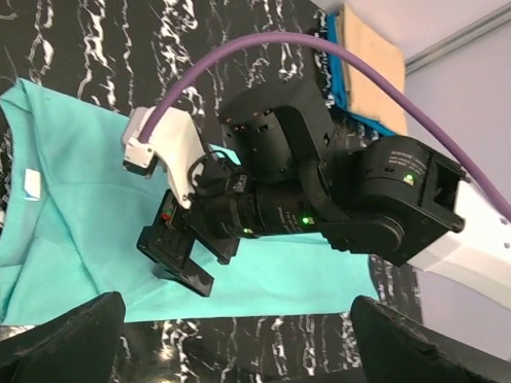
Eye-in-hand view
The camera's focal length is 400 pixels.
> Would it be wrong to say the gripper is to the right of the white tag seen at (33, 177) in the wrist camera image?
No.
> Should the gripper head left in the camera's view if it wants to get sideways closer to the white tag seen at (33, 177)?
Yes.
